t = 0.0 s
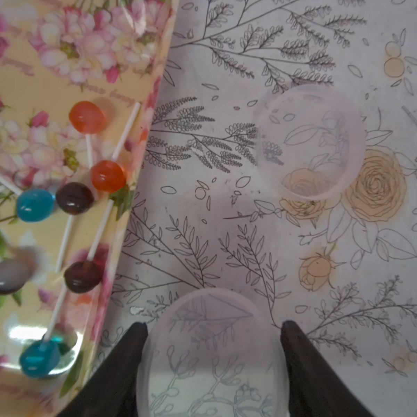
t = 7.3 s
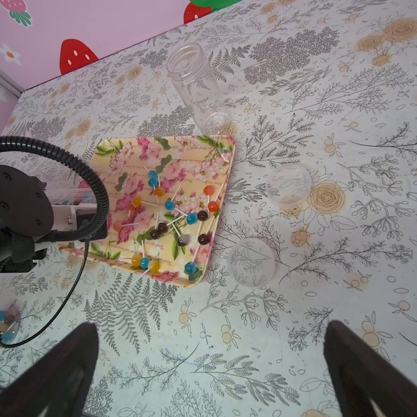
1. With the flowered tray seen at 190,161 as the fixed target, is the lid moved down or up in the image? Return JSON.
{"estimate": "up"}
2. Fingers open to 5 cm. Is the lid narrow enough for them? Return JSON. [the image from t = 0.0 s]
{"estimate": false}
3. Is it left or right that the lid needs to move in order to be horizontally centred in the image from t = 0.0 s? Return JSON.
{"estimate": "left"}
